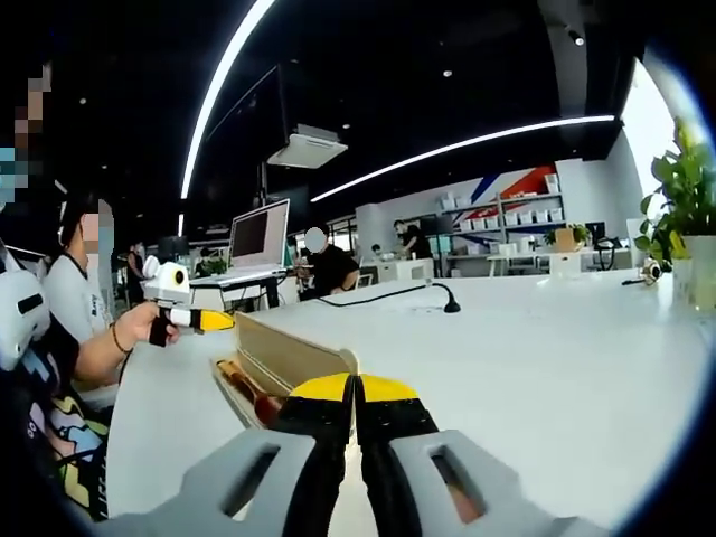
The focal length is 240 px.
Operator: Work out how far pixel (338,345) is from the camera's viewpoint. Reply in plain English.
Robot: Estimated at 0.366 metres.
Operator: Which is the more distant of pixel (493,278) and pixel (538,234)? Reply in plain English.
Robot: It would be pixel (538,234).
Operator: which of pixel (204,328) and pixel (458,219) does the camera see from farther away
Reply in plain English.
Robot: That's pixel (458,219).
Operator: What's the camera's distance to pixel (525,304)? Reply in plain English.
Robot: 0.421 metres.
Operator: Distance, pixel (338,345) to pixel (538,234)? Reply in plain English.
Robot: Somewhere around 4.798 metres.
